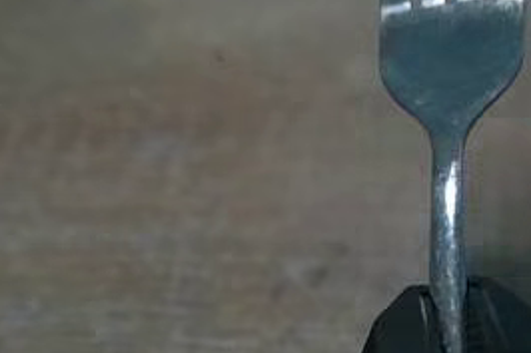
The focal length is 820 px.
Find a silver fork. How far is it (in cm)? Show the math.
Pixel: (450, 38)
Opposite edges: (386, 85), (508, 85)
Size in pixels = 508 − 386 = 122 px
Actual size ≈ 1.8 cm
Depth = focal length × actual size / size in pixels = 820 × 1.8 / 122 = 12.1 cm
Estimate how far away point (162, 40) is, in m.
0.261
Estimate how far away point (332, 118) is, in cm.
21.5
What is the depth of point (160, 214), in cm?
21.4
